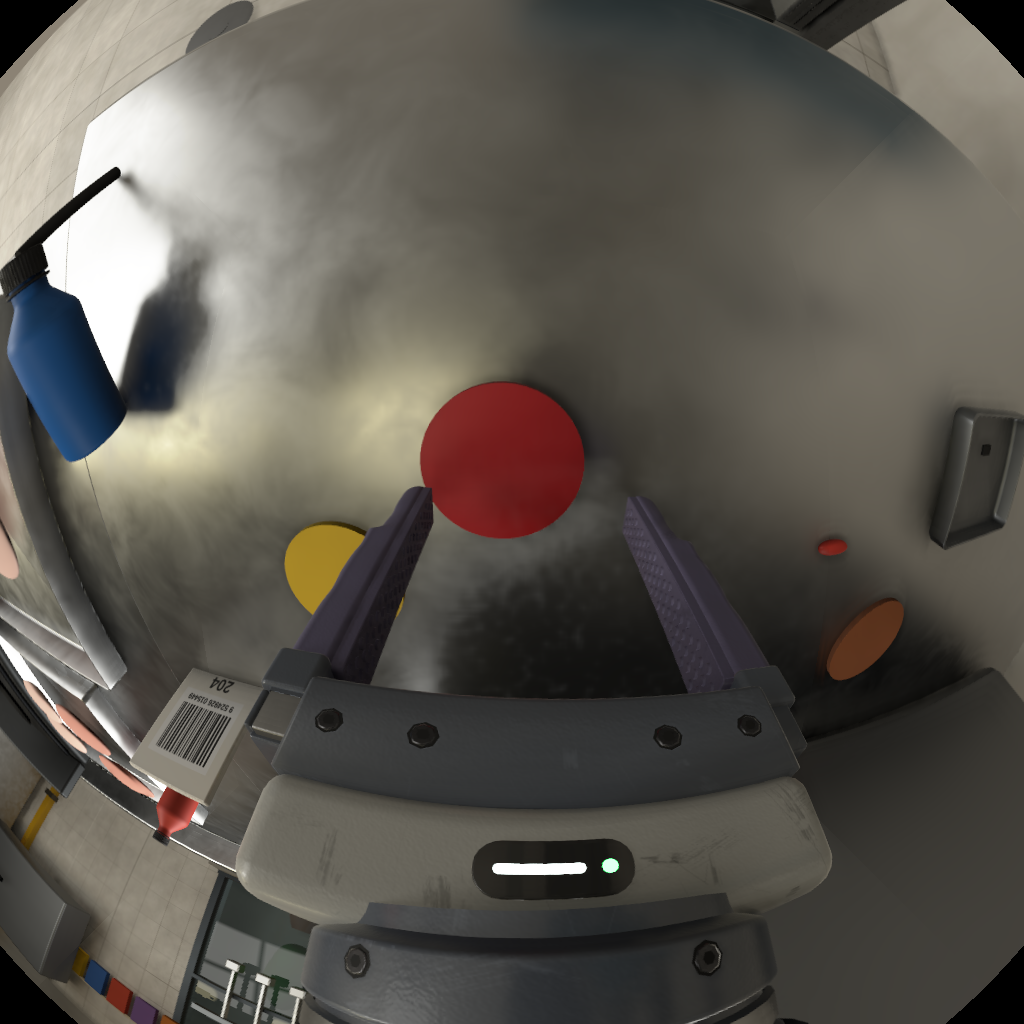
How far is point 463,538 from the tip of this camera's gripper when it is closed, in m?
0.053

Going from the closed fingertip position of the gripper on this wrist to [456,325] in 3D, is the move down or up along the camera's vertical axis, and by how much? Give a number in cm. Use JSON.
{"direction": "up", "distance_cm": 8.0}

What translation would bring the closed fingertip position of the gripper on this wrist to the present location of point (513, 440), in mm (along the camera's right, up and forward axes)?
(-7, 30, 8)

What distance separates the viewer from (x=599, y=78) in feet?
0.344

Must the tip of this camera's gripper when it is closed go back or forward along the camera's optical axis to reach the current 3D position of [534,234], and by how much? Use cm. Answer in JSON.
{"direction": "back", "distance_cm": 2.4}

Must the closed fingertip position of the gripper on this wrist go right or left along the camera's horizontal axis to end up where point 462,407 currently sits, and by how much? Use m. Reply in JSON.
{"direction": "left", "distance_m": 0.029}

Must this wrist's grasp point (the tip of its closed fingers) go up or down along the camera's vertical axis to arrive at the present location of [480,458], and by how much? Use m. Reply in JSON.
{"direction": "up", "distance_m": 0.023}

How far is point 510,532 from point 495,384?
7.2 centimetres

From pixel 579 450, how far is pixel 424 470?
0.072 metres

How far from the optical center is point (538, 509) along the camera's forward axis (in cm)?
19.1

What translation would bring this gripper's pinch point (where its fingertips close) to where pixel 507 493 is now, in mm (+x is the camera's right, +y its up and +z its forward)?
(-10, 8, 19)

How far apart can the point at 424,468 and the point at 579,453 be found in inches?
2.82

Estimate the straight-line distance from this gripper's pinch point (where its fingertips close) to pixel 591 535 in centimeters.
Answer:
5.2

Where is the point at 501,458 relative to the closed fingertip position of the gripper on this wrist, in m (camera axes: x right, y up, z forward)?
(-0.012, 0.023, 0.012)

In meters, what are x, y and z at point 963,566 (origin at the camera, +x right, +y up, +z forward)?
(0.445, -0.054, 0.215)

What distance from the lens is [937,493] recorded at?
0.185 m

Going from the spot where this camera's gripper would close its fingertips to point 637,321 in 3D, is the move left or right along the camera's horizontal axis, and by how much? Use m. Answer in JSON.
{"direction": "right", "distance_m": 0.048}

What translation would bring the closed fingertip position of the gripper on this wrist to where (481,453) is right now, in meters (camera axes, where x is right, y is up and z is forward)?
(-0.021, 0.025, 0.011)

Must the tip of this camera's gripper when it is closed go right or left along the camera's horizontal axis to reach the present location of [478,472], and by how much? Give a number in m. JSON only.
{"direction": "left", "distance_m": 0.023}

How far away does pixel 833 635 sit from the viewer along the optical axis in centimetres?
24.1
